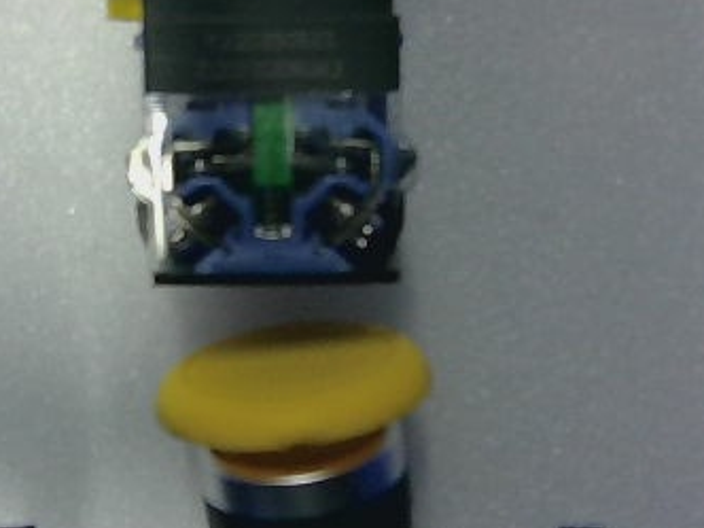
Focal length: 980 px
In camera coordinates, pixel 49,365 has a depth of 0.156 meters.
In camera coordinates, pixel 47,119 has a depth of 0.150 meters.
In camera coordinates, pixel 157,47 has a depth of 0.120 meters.
In camera coordinates, pixel 338,202 has a depth of 0.128 meters.
In camera coordinates, pixel 537,32 has a depth of 0.156 meters.
In camera coordinates, pixel 346,442 has a depth of 0.134 meters.
The camera sees pixel 395,18 at a depth of 0.123 meters.
